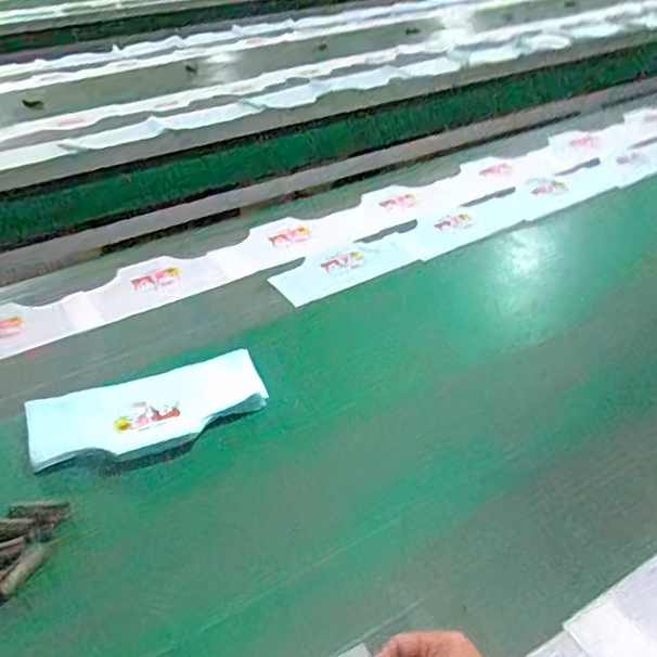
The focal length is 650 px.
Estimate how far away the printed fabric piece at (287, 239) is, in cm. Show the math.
Edges: (216, 263), (364, 213)
True size ≈ 29.7 cm
Size in the image = √((364 - 216)² + (263 - 213)²) = 156 px
Depth = focal length · true size / size in the image = 650 · 29.7 / 156 = 123.8 cm
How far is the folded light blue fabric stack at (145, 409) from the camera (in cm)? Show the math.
Edges: (27, 443), (265, 385)
True size ≈ 31.4 cm
Size in the image = √((265 - 27)² + (443 - 385)²) = 245 px
Depth = focal length · true size / size in the image = 650 · 31.4 / 245 = 83.3 cm
